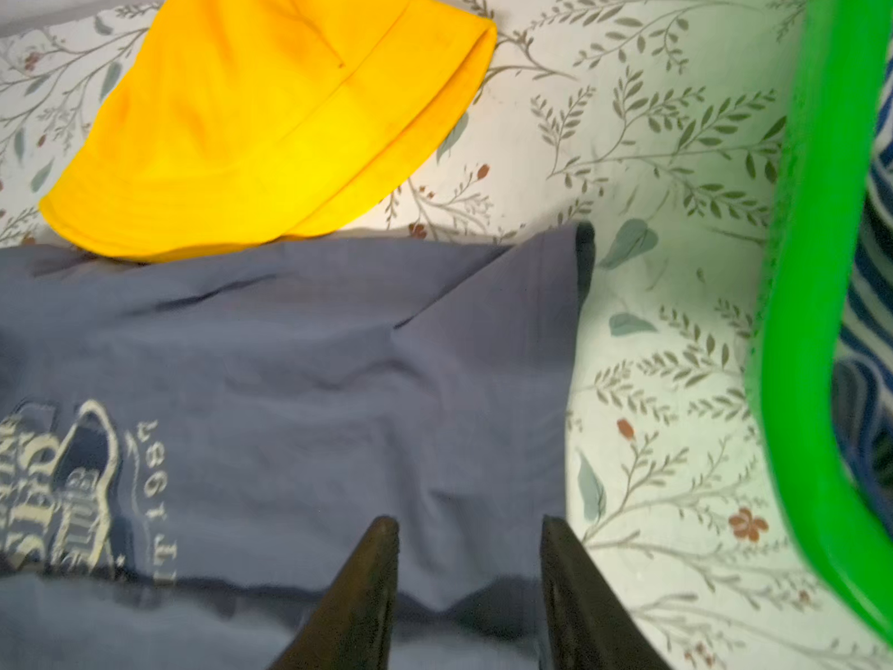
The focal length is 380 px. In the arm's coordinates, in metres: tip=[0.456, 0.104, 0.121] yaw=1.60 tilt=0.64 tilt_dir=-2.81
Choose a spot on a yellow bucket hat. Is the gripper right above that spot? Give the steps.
Yellow bucket hat: pixel (281, 105)
Going straight down, the gripper lands at: (515, 462)
Offset right in the image ≈ -0.135 m
Offset up in the image ≈ 0.190 m
Image right, in the arm's axes = (cos(yaw), sin(yaw)) = (cos(1.60), sin(1.60)) = (-0.029, 1.000)
Image up, in the arm's axes = (-sin(yaw), cos(yaw)) = (-1.000, -0.029)
Move = offset right × image right + offset up × image up = -0.135 × (-0.029, 1.000) + 0.190 × (-1.000, -0.029) = (-0.186, -0.141) m
Goal = tip + move = (0.456, 0.104) + (-0.186, -0.141) = (0.270, -0.037) m
Length of the move = √((-0.186)² + (-0.141)²) = 0.233 m
Lined up (within 0.02 m)? 0.233 ≥ 0.02, so no
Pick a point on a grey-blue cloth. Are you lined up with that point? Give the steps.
Grey-blue cloth: pixel (188, 419)
Going straight down, the gripper lands at: (515, 462)
Offset right in the image ≈ -0.214 m
Offset up in the image ≈ 0.015 m
Image right, in the arm's axes = (cos(yaw), sin(yaw)) = (cos(1.60), sin(1.60)) = (-0.029, 1.000)
Image up, in the arm's axes = (-sin(yaw), cos(yaw)) = (-1.000, -0.029)
Move = offset right × image right + offset up × image up = -0.214 × (-0.029, 1.000) + 0.015 × (-1.000, -0.029) = (-0.009, -0.214) m
Goal = tip + move = (0.456, 0.104) + (-0.009, -0.214) = (0.447, -0.110) m
Length of the move = √((-0.009)² + (-0.214)²) = 0.214 m
Lined up (within 0.02 m)? 0.214 ≥ 0.02, so no
